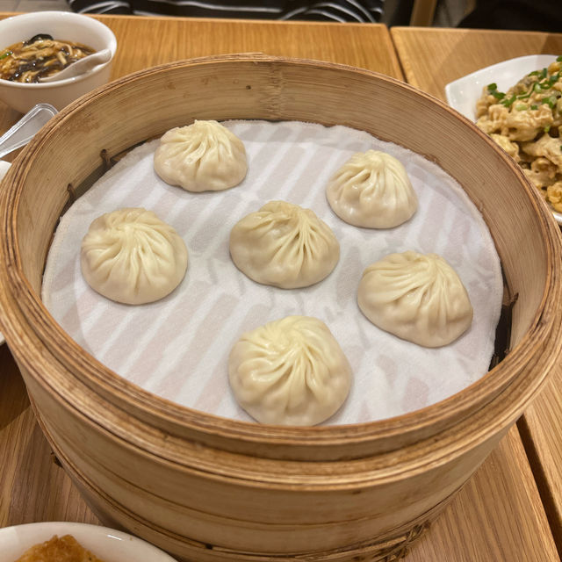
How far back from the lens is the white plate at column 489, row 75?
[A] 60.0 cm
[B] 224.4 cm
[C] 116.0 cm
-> A
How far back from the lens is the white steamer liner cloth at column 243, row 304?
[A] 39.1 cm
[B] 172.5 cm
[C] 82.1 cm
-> A
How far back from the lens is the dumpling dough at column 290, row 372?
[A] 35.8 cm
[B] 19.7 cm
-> A
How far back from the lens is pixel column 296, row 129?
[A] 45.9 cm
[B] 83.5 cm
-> A
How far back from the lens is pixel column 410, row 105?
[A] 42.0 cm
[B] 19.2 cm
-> A
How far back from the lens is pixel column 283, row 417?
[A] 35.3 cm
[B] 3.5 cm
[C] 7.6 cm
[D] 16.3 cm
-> A
